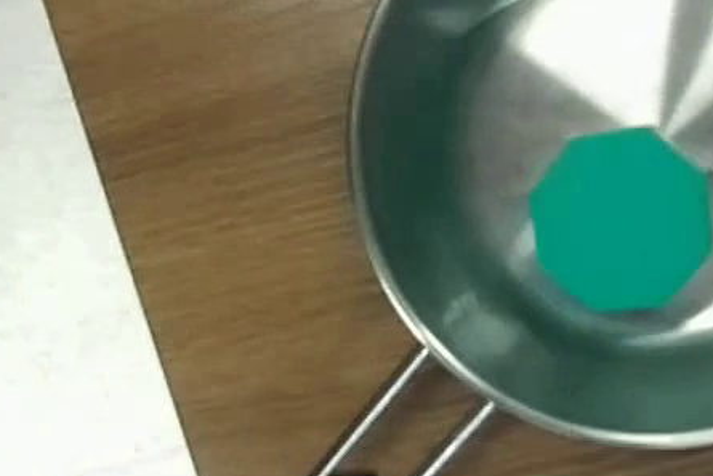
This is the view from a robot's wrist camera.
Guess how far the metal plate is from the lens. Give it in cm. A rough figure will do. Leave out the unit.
28
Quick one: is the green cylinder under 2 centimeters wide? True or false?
false
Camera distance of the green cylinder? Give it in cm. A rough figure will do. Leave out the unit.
29
